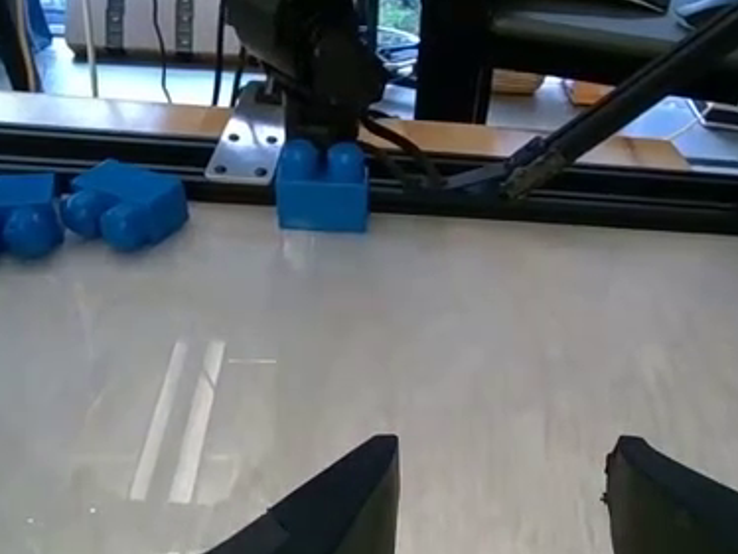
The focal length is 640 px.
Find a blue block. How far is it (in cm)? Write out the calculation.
Pixel: (324, 182)
Opposite edges: (277, 186), (368, 186)
Size in the image = 368 - 277 = 91 px
Actual size ≈ 6.2 cm
Depth = focal length * actual size / size in the image = 640 * 6.2 / 91 = 43.6 cm
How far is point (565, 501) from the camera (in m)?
0.32
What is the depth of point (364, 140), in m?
0.51
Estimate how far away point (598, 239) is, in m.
0.49
